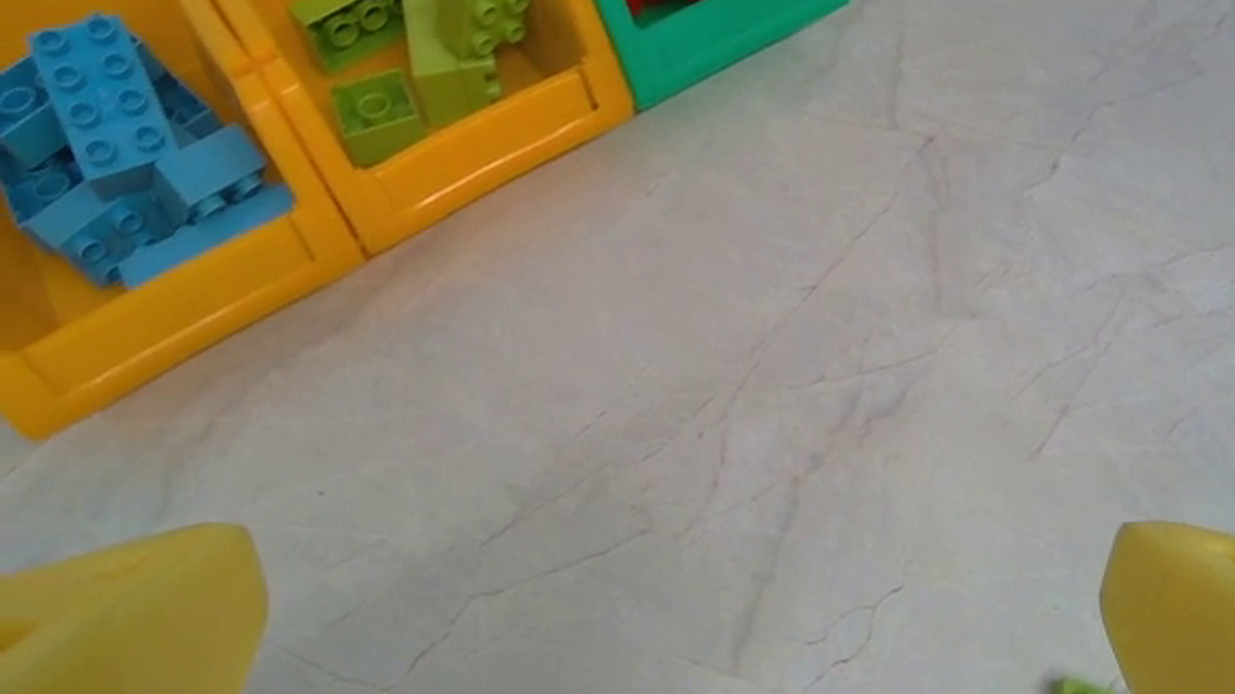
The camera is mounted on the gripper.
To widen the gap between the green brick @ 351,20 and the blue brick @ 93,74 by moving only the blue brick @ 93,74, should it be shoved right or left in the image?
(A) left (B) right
A
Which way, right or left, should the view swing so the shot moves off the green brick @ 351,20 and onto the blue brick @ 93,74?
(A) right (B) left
B
